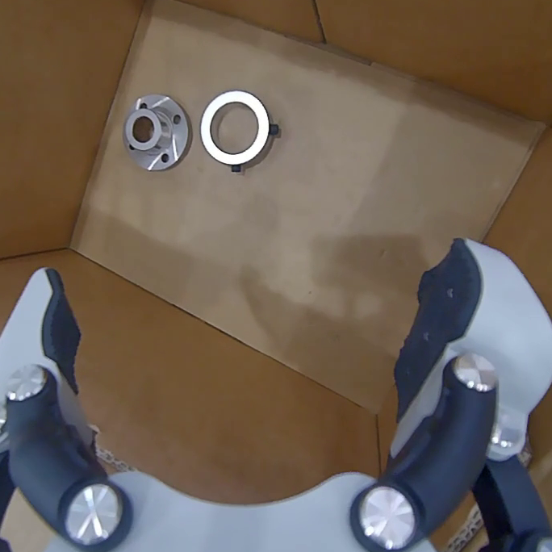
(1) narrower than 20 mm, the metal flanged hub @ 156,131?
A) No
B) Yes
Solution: A) No
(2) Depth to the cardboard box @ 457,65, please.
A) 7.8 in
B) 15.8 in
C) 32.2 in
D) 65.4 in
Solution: A) 7.8 in
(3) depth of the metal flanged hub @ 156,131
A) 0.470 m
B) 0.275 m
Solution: B) 0.275 m
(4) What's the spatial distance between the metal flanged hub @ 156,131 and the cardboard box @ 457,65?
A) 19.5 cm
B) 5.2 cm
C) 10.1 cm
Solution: A) 19.5 cm
